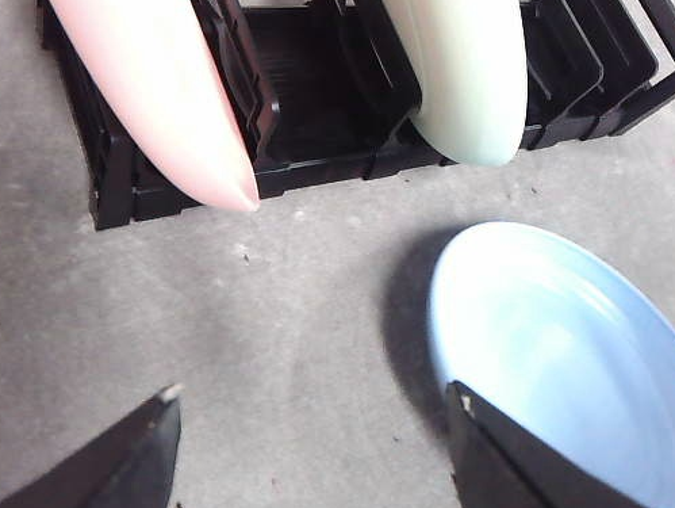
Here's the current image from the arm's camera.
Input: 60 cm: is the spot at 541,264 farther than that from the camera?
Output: no
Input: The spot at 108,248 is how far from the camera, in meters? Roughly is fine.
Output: 0.30 m from the camera.
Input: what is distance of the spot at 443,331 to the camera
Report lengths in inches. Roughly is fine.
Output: Maybe 13 in.
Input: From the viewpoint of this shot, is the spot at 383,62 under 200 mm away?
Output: no
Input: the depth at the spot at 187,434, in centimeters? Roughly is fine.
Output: Looks like 28 cm.
